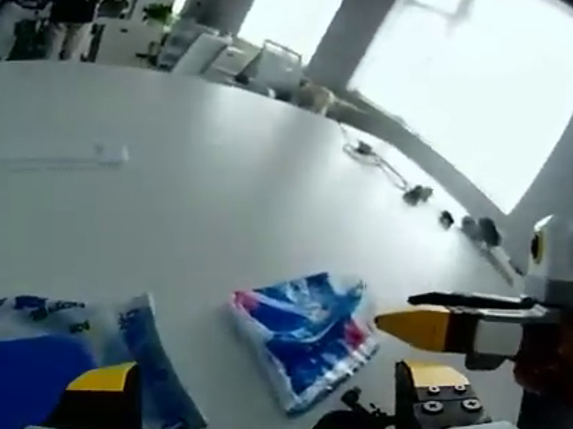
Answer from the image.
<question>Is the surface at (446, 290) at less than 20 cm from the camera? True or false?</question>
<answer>false</answer>
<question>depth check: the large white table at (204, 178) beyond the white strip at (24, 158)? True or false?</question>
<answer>true</answer>
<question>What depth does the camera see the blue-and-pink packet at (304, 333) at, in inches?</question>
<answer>around 8.3 in</answer>
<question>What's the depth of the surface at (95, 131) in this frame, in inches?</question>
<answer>around 13.8 in</answer>
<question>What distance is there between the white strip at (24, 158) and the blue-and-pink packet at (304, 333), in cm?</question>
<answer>around 35.9 cm</answer>
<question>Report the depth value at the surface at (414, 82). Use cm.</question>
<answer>around 204.9 cm</answer>
